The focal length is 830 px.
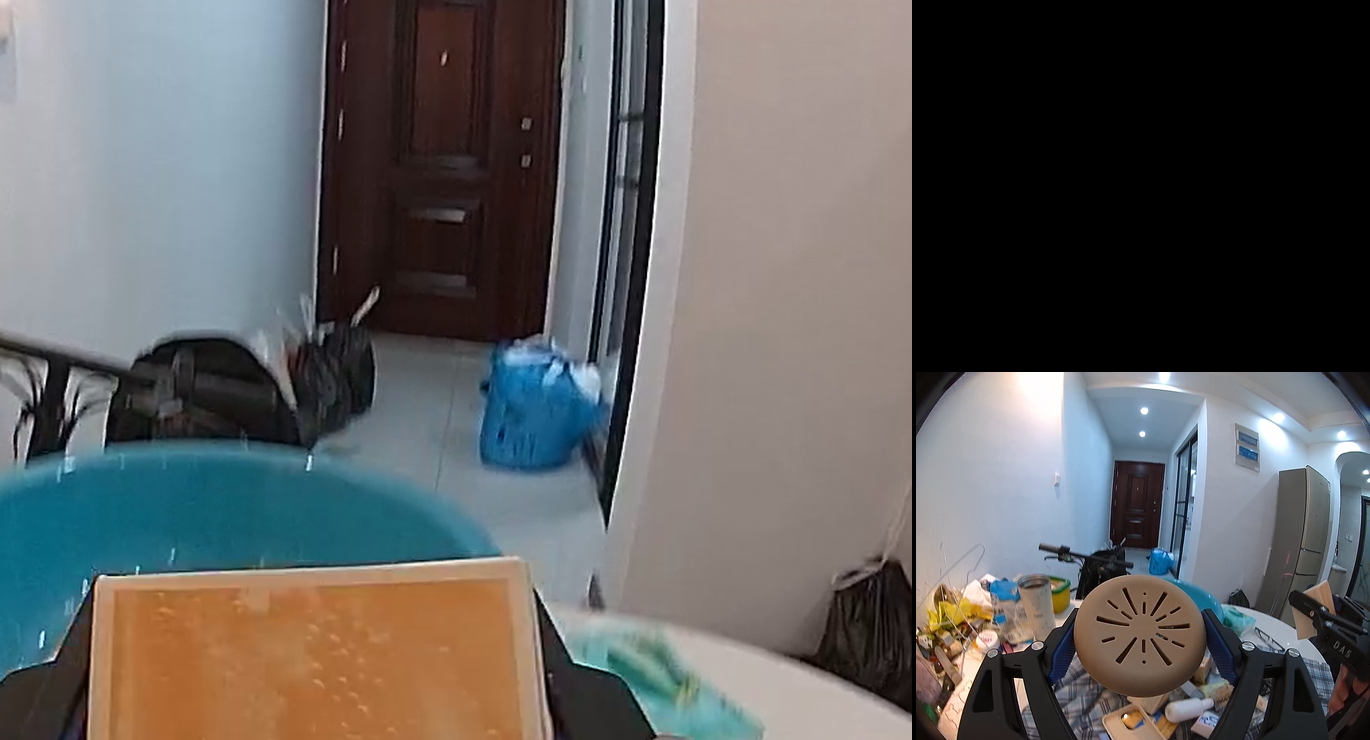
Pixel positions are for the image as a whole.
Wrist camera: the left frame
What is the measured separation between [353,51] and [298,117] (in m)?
0.669

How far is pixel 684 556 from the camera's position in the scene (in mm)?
1663

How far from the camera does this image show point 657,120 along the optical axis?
2291 mm

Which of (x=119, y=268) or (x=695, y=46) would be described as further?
(x=119, y=268)

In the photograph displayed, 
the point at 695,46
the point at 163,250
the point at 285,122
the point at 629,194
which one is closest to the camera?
the point at 695,46

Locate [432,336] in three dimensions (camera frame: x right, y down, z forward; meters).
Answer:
(-0.120, -0.173, 4.271)

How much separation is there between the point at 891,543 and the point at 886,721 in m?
1.345

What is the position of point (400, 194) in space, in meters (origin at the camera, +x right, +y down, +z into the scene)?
(-0.266, -0.875, 4.091)

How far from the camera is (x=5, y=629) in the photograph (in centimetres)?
43.4

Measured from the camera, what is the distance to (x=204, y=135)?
236.8 cm

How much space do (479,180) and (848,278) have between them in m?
2.753

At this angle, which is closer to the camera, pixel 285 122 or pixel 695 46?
pixel 695 46

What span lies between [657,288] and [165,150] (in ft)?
4.338

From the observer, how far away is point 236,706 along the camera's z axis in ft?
0.272

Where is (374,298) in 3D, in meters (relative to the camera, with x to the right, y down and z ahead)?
(-0.401, -0.354, 4.096)

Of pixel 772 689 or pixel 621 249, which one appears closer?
pixel 772 689

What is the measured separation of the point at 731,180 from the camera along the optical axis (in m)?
1.465

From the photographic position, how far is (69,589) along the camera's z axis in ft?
1.635

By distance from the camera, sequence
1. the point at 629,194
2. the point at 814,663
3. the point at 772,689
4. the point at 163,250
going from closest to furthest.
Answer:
1. the point at 772,689
2. the point at 814,663
3. the point at 163,250
4. the point at 629,194

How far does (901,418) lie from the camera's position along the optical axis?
155.8cm

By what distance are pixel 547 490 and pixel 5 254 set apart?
1811mm

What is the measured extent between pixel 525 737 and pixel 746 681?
0.507m

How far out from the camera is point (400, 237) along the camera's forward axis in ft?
13.606
